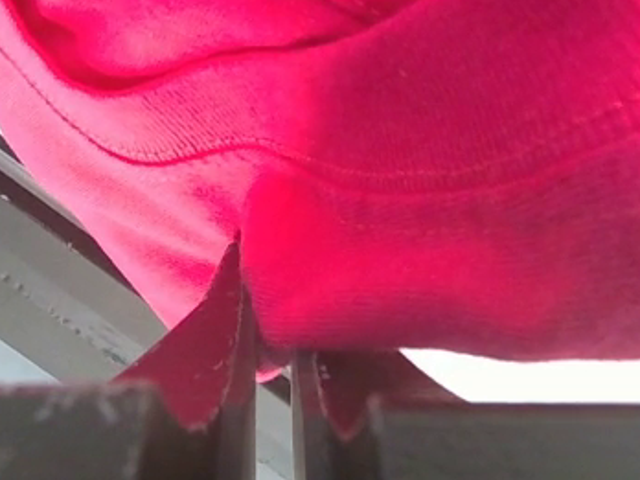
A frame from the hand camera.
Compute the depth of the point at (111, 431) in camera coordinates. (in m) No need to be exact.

0.03 meters

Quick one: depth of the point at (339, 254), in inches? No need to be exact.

4 inches

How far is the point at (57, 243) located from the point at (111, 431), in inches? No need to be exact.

13 inches

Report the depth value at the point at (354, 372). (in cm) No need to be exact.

9 centimeters

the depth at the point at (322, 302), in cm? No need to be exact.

10 centimeters

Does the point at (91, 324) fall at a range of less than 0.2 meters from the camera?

nope

